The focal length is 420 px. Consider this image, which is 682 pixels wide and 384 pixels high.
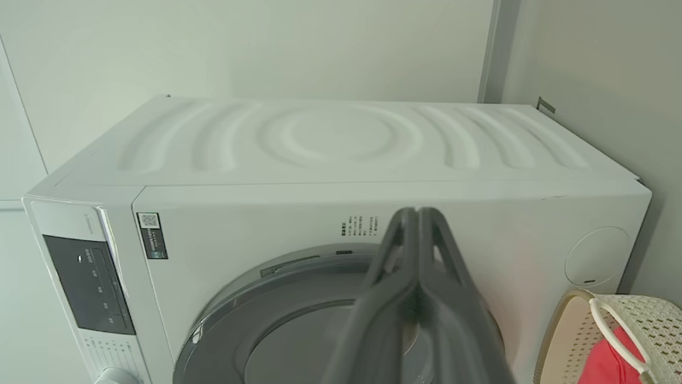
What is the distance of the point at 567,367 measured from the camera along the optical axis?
57.8 cm

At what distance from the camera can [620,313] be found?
0.467m

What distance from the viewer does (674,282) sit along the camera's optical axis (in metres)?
0.501

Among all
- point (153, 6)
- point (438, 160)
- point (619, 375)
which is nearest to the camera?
point (619, 375)

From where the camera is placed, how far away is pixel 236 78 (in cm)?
106.5

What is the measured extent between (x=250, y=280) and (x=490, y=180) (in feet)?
1.125

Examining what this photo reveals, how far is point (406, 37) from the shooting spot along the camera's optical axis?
102.3 cm

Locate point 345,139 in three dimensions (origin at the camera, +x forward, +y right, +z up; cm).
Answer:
(69.1, 0.8, 8.5)

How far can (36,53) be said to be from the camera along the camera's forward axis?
3.415 feet

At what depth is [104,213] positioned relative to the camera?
1.626ft

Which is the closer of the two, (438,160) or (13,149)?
(438,160)

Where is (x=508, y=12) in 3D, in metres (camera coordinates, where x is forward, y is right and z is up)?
(1.002, 0.407, 0.442)

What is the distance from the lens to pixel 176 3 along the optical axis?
99.4cm

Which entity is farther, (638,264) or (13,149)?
(13,149)

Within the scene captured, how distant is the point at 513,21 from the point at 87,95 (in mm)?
1043

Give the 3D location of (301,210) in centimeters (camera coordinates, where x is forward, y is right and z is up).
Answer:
(51.8, -4.8, -2.3)

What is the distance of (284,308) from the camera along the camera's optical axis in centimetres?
55.8

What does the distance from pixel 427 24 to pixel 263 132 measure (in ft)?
1.819

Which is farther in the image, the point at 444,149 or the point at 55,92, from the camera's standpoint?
the point at 55,92

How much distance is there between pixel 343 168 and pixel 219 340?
27.9 centimetres

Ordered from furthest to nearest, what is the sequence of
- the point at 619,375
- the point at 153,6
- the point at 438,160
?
the point at 153,6 > the point at 438,160 > the point at 619,375

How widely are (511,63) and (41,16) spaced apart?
108.7 cm

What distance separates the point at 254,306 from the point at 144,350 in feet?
0.569
